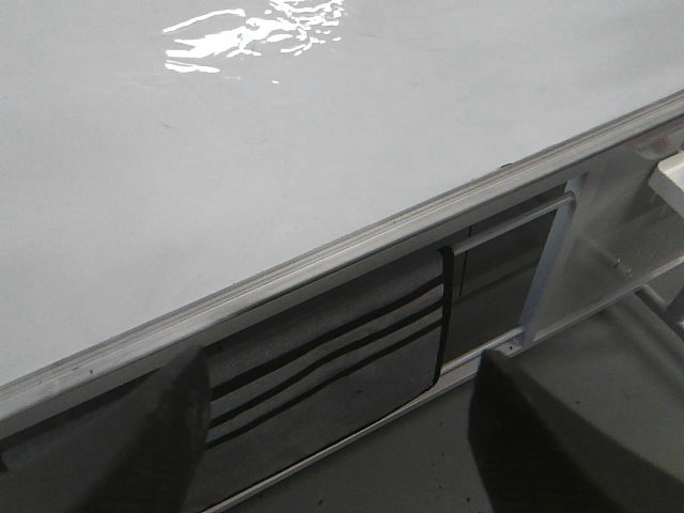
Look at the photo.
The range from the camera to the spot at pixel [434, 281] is 48.6 centimetres.
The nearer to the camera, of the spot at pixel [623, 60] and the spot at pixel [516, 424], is the spot at pixel [516, 424].
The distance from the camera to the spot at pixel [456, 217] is 37.2 centimetres.
